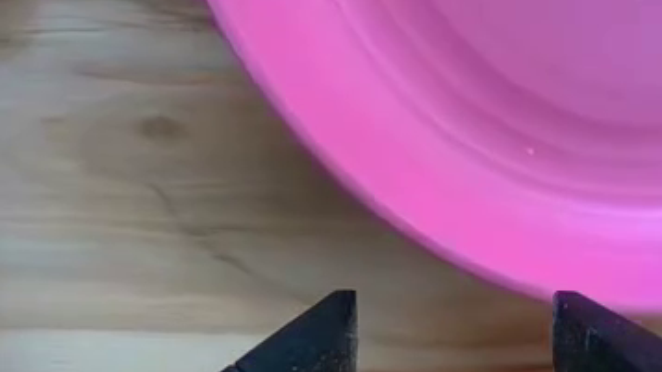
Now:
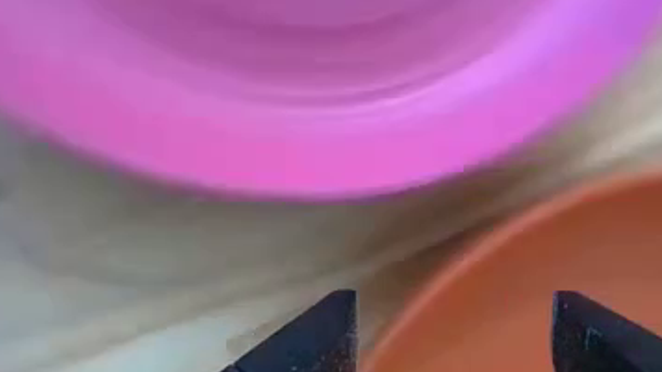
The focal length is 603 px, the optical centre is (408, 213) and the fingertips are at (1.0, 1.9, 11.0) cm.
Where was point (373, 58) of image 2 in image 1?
[581, 156]
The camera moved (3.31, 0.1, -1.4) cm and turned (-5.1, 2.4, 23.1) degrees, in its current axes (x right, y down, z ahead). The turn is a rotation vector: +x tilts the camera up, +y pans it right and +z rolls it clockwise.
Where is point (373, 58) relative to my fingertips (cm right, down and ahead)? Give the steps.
In image 1: (581, 156)
Lens distortion: small
Corrected for the turn = (581, 156) rotated by (5.1, -2.4, -23.1) degrees = (510, 44)
Parallax in x = 510 - 373 = 137 px
Pixels from centre = 510 - 408 = 102 px
Depth = (focal length * move right - pixels from centre * move ahead) / parallax = (603 * 3.31 - 102 * (-1.4)) / 137 = (1995.93 - (-142.8)) / 137 = 2138.73 / 137 = 15.6 cm
Right of the camera = (x - centre x) * depth / focal length = (373 - 408) * 15.6 / 603 = -0.9 cm
Down from the camera = (y - centre y) * depth / focal length = (58 - 213) * 15.6 / 603 = -4.0 cm
From the fingertips = (right, down, depth) - fingertips = (-0.9, -4.0, 15.6) - (1.0, 1.9, 11.0) = (-1.9, -5.9, 4.6) cm
Between the fingers? no
